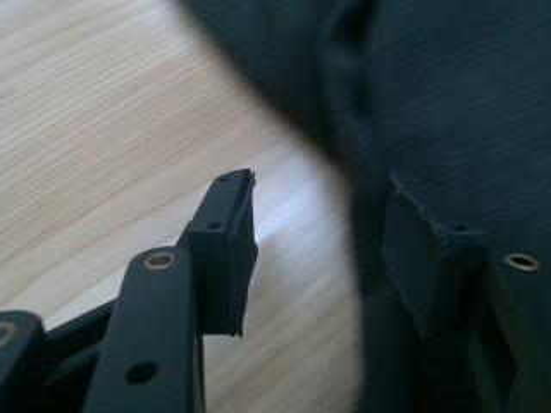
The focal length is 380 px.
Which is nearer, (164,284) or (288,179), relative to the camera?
(164,284)

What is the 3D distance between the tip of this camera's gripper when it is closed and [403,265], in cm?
2.8

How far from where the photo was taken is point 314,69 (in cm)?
14.3

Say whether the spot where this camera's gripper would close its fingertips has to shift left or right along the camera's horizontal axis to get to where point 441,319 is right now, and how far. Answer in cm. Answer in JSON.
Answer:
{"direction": "right", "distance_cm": 2.0}

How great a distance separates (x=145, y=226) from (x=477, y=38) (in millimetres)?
139

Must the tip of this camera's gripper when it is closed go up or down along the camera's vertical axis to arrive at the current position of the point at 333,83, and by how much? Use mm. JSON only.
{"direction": "up", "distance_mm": 47}

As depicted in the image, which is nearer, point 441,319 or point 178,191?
point 441,319

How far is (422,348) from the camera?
0.099m

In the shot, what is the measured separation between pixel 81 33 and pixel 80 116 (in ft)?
0.142

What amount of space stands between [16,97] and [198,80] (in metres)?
0.075

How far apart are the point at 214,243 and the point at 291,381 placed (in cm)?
6.3

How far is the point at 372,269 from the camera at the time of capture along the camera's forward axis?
0.124 meters

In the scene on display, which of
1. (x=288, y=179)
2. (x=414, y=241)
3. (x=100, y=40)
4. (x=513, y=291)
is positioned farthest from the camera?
(x=100, y=40)

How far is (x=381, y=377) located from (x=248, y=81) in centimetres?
12.0

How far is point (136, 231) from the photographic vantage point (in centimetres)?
13.6

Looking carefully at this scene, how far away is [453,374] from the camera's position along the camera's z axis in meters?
0.096

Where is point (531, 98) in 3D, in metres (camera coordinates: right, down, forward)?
(0.087, -0.037, 0.122)

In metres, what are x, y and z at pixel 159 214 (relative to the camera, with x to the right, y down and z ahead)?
(-0.042, 0.003, 0.138)

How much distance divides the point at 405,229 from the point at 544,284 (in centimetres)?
3.2

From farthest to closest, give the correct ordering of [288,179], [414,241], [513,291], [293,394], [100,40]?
[100,40] > [288,179] > [293,394] > [414,241] > [513,291]

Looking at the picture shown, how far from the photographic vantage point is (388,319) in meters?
0.114

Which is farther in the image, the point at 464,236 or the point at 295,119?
the point at 295,119

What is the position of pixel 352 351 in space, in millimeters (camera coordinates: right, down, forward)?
(25, 47, 118)

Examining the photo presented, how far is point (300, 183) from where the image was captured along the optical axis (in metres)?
0.138

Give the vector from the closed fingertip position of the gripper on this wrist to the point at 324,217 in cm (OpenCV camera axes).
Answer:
(0.2, 0.2, 2.3)

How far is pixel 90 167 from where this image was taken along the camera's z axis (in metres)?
0.146

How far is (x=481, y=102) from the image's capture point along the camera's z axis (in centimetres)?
12.7
